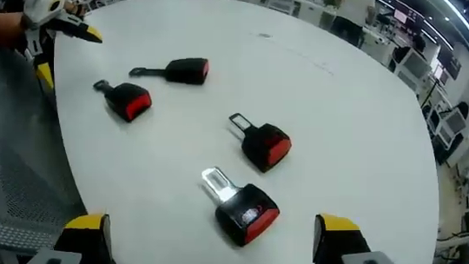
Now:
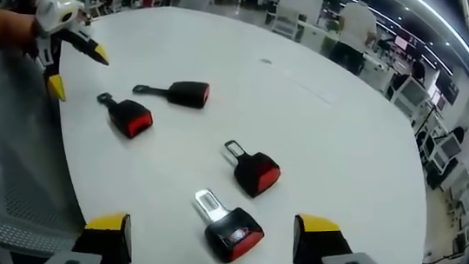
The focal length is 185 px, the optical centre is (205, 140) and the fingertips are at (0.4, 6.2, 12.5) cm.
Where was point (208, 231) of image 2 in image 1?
[218, 212]
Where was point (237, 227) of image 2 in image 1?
[250, 205]
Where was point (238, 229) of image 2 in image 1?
[251, 208]
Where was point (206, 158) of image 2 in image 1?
[211, 134]
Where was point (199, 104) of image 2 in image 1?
[199, 81]
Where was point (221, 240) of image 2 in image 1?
[233, 221]
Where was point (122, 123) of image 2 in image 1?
[119, 107]
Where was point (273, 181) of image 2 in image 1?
[283, 153]
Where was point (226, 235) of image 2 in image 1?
[238, 215]
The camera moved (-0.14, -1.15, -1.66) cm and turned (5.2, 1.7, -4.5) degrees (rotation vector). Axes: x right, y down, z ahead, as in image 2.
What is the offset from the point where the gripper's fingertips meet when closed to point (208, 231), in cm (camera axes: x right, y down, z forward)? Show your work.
In image 1: (218, 212)
Lens distortion: small
With the camera's turn undone = (218, 212) rotated by (-5.2, -1.7, 4.5) degrees = (206, 233)
Disparity in x = 206 - 208 = -2 px, too small to triangulate
Depth ~ 18.5 cm
Right of the camera ~ 0.2 cm
Down from the camera ~ 9.9 cm
From the fingertips = (right, down, depth) - fingertips = (0.2, 9.9, 18.5) - (0.4, 6.2, 12.5) = (-0.2, 3.7, 6.0) cm
Is that point where the fingertips would close? no
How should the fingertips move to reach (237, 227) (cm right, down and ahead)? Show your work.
In image 1: (250, 205)
Lens distortion: small
With the camera's turn undone = (250, 205) rotated by (-5.2, -1.7, 4.5) degrees = (240, 227)
Disparity in x = 240 - 237 = 3 px, too small to triangulate
Depth ~ 18.3 cm
Right of the camera ~ 3.4 cm
Down from the camera ~ 9.4 cm
From the fingertips = (right, down, depth) - fingertips = (3.4, 9.4, 18.3) - (0.4, 6.2, 12.5) = (3.0, 3.2, 5.8) cm
Is that point where the fingertips would close? no
